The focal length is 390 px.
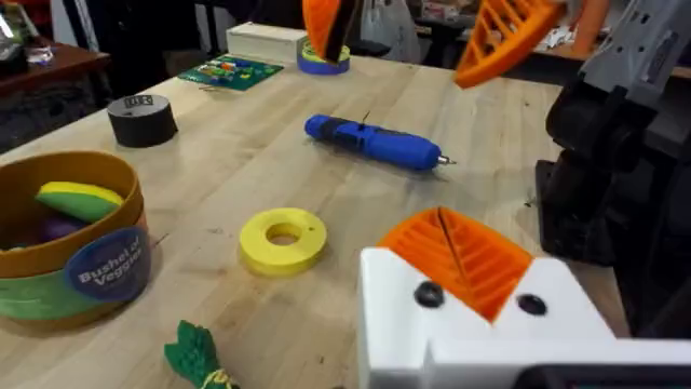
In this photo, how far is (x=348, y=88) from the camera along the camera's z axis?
0.799 meters

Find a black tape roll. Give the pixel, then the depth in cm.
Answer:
[141, 119], 55.2 cm

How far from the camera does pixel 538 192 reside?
0.503 m

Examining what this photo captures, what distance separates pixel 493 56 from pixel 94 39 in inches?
102.71

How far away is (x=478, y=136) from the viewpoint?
2.101ft

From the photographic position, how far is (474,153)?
592 mm

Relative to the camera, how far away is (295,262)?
373 mm

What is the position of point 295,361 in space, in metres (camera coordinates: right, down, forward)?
(-0.037, 0.127, 0.307)

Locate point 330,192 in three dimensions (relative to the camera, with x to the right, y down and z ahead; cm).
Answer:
(-1.5, -0.7, 49.6)

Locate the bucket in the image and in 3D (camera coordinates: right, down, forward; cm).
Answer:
(31, 257), at (-20.7, 4.0, 26.2)

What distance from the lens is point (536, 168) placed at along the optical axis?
1.806 ft

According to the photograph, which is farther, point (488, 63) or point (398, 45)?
point (398, 45)

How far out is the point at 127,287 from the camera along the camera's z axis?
0.333 meters

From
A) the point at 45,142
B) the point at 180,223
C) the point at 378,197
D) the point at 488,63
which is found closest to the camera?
the point at 488,63

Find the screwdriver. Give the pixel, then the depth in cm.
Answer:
(371,143), 54.5 cm

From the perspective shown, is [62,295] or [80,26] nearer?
[62,295]

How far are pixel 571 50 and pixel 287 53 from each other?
134.3 centimetres

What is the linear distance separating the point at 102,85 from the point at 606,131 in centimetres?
274.6

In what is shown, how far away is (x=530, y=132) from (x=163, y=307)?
60.8 centimetres

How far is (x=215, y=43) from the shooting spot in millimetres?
2474
